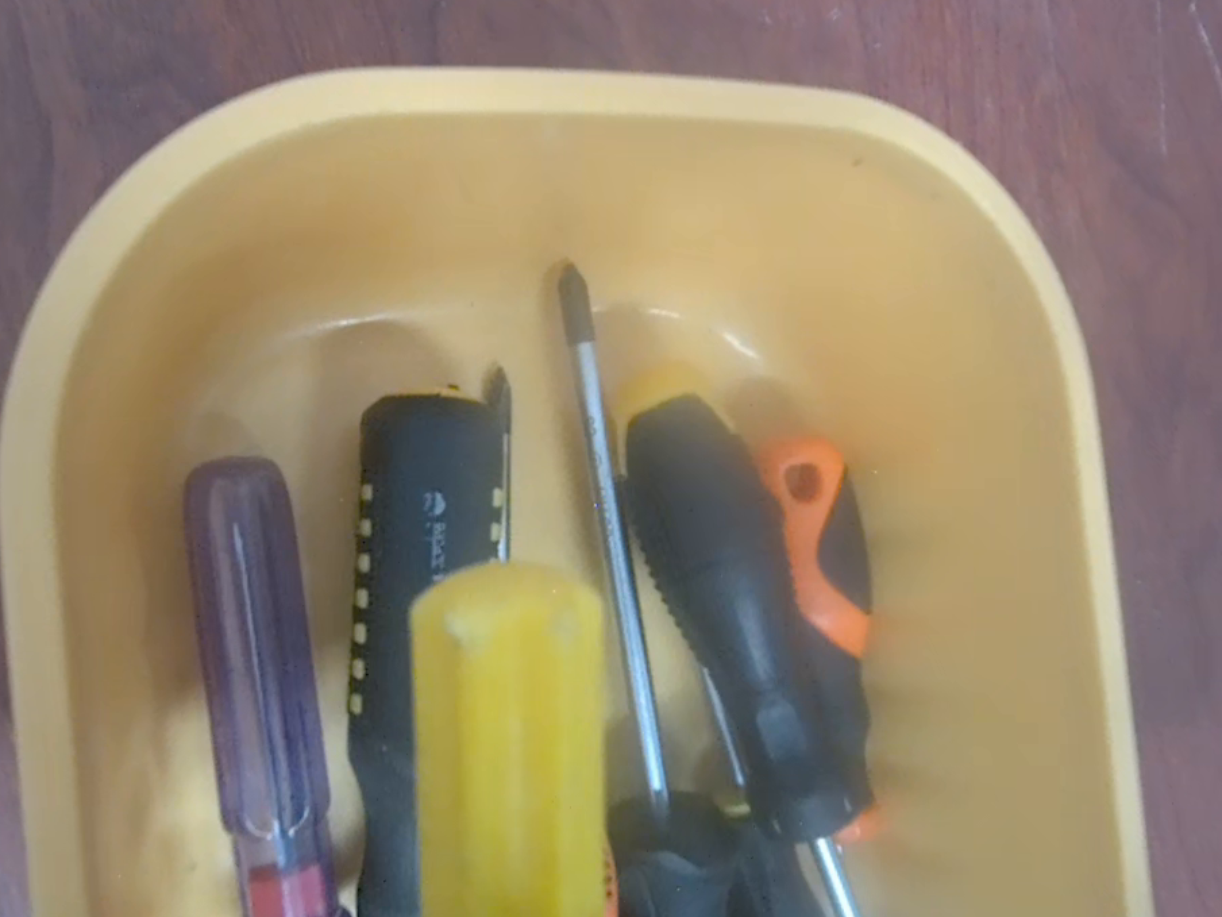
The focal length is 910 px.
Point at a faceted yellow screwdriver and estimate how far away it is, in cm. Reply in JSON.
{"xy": [509, 624], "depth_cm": 6.6}
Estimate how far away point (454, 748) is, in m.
0.068
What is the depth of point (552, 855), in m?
0.068
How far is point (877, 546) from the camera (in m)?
0.190
